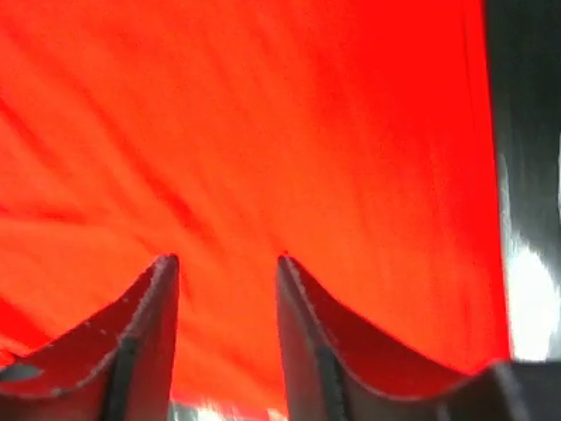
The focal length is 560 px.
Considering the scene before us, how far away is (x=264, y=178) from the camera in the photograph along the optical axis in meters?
0.274

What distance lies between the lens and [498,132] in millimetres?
226

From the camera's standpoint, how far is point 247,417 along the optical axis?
32.9 cm

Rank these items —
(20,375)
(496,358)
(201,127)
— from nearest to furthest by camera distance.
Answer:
(20,375)
(496,358)
(201,127)

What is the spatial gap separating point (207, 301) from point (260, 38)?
148 millimetres

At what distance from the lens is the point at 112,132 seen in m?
0.304

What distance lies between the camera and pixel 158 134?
0.292 m

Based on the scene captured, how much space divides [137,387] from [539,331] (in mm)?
202

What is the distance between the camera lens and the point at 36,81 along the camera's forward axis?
31.6 cm

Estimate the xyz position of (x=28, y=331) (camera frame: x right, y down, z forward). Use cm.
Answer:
(-18.3, 8.8, 38.9)

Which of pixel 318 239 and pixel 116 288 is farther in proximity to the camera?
pixel 116 288

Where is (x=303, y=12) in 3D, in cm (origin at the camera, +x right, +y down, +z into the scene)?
(1.0, -8.7, 24.1)

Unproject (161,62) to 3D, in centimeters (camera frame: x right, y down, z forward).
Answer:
(-6.1, -7.6, 27.8)

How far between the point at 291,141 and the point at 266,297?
8.6 cm

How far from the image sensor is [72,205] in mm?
334

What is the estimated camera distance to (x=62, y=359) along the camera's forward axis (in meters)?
0.078

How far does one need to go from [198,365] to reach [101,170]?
5.11 inches

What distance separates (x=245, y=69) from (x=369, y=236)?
0.320ft

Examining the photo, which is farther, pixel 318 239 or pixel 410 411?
pixel 318 239

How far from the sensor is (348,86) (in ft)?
0.798

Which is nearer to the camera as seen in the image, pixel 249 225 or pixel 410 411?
pixel 410 411

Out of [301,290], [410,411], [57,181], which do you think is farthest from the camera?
[57,181]

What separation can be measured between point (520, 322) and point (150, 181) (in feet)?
0.639
